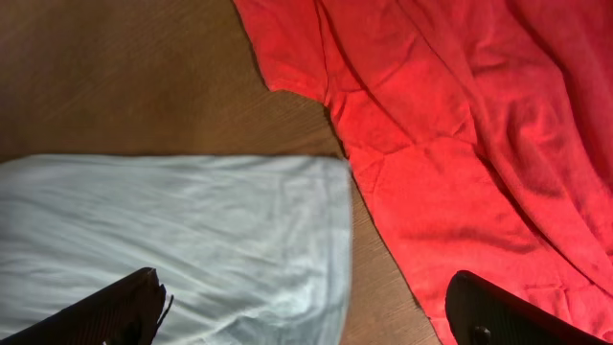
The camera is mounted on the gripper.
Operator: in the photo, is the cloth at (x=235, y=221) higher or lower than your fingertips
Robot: Higher
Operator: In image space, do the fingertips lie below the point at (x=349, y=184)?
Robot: Yes
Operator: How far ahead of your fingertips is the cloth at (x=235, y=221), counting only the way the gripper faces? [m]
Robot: Roughly 0.193 metres
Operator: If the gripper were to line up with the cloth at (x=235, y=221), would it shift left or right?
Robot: Left
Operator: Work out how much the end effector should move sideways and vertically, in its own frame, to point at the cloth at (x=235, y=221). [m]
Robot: Left: 0.071 metres / down: 0.106 metres
